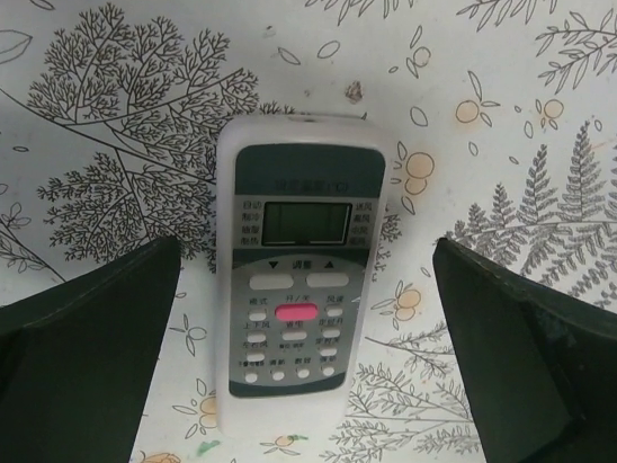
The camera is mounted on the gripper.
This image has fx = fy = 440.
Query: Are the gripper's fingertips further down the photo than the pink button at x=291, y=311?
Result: no
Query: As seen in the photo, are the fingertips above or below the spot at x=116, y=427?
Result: above
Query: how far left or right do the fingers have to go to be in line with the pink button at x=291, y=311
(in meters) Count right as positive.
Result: -0.005
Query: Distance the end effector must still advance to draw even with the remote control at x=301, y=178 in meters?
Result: 0.007
